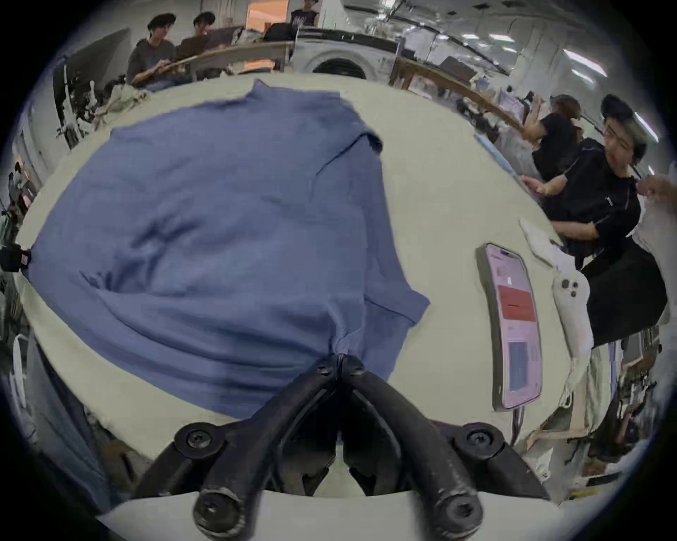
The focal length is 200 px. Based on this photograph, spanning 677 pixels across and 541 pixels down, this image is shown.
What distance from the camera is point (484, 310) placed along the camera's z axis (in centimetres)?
14.2

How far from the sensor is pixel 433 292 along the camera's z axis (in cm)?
14.1

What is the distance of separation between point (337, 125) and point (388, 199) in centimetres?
13.8

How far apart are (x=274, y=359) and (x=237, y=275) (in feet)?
0.193

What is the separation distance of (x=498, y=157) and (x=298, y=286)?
65.9 centimetres

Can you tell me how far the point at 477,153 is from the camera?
35.6 cm

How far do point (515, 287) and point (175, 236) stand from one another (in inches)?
12.32

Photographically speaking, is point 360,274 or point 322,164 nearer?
point 360,274

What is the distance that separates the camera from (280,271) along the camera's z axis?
4.94 inches

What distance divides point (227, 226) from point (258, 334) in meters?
0.082

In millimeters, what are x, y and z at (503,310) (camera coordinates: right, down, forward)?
(145, 35, 134)

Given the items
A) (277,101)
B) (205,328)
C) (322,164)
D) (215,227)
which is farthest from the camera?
(277,101)

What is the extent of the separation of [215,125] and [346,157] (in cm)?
19.8

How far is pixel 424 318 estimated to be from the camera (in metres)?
0.129

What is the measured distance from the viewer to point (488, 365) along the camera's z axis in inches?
4.72

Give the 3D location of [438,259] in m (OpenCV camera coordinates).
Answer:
(0.085, -0.010, 0.157)

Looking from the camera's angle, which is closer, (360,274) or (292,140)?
(360,274)

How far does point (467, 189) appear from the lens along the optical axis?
23.2cm

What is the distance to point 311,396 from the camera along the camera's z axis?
7.0 centimetres

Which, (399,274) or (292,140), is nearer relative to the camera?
(399,274)

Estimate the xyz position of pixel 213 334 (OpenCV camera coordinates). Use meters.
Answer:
(-0.079, 0.040, 0.107)

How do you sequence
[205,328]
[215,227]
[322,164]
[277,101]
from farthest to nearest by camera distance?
[277,101], [322,164], [215,227], [205,328]

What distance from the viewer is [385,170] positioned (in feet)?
0.671
